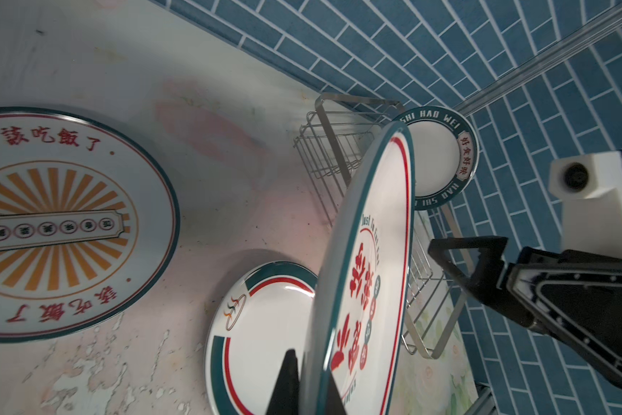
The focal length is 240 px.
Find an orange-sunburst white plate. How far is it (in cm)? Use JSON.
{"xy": [73, 214], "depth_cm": 21.3}
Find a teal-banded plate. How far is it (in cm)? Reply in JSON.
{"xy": [263, 313], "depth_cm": 32.3}
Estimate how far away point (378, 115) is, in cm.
73.6
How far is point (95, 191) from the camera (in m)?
0.228
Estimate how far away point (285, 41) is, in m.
0.478
